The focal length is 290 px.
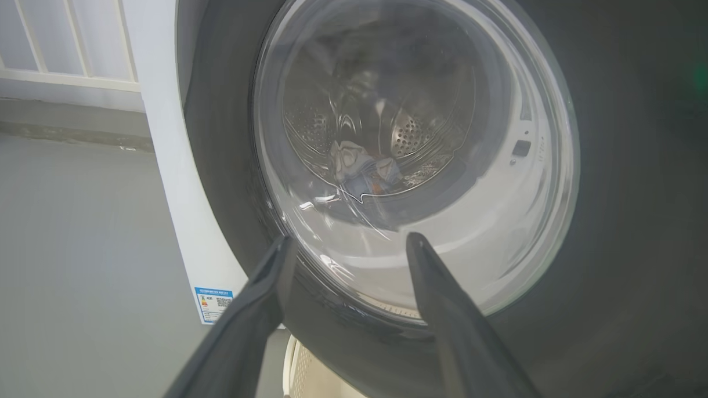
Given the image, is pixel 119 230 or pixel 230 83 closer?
pixel 230 83

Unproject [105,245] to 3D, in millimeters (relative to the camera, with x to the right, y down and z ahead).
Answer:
(-605, 113, 684)

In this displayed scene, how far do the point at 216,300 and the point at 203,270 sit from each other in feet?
0.262

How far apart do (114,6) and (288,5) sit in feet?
3.031

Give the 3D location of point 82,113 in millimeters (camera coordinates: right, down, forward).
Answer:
(-986, -311, 998)

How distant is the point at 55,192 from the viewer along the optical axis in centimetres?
78.0

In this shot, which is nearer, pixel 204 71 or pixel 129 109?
pixel 204 71

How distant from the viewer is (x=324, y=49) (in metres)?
0.308

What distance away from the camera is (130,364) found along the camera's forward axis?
0.496 m

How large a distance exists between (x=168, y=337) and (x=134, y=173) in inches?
23.12

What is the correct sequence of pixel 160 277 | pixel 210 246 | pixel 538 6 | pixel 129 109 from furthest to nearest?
pixel 129 109, pixel 160 277, pixel 210 246, pixel 538 6

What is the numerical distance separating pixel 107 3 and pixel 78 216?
2.078ft

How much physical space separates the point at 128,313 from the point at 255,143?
1.660ft

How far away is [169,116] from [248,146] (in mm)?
114

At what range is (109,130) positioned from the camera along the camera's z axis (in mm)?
949

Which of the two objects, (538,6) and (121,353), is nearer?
(538,6)

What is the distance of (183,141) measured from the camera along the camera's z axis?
0.357m

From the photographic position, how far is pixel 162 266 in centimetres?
66.4

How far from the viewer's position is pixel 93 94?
98.8cm

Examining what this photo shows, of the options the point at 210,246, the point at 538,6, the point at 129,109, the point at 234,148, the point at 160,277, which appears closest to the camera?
the point at 538,6

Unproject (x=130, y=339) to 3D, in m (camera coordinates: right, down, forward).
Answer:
(-0.418, 0.263, 0.530)

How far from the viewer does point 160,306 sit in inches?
23.19

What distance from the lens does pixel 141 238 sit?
2.348ft
